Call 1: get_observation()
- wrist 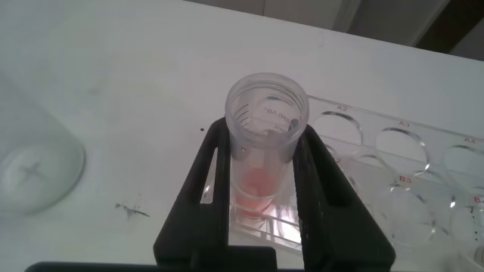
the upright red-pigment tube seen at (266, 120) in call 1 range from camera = 0.132 m
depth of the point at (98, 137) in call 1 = 0.211 m
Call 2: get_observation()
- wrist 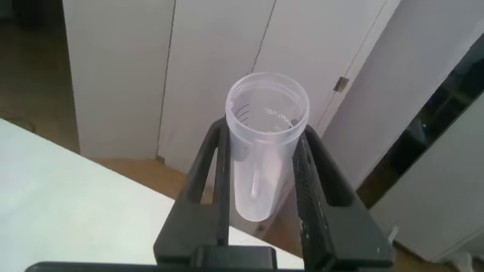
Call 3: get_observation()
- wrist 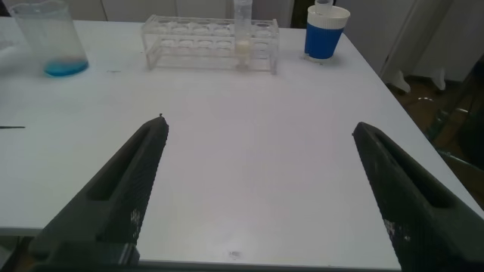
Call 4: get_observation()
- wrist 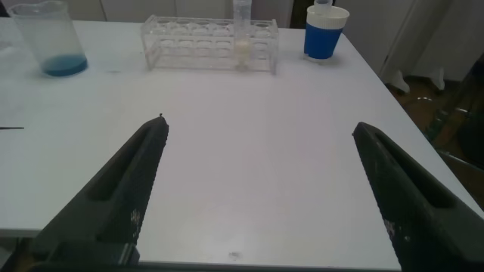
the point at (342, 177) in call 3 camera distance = 0.283 m
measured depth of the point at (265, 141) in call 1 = 0.101 m
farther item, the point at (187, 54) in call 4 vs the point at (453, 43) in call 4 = the point at (453, 43) in call 4
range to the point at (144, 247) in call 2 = 0.353 m
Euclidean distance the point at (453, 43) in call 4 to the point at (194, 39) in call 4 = 1.919 m
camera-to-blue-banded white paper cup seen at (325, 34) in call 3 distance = 0.455 m
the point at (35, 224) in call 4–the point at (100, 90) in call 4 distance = 0.240 m
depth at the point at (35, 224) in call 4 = 0.231 m
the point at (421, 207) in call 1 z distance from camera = 0.175 m
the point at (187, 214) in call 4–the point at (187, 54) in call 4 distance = 0.333 m
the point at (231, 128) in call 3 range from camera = 0.341 m
